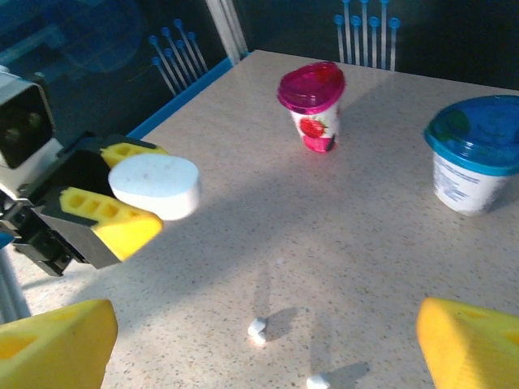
Would a small leftward shift of the gripper, as seen by the wrist camera, take it away from or toward the blue-lidded cup at x=474, y=154? Away from.
If the gripper were lined up over the blue-lidded cup at x=474, y=154 but meant to reach the pink-lidded cup at x=313, y=105, which way should it shift in the image, right or left? Left.
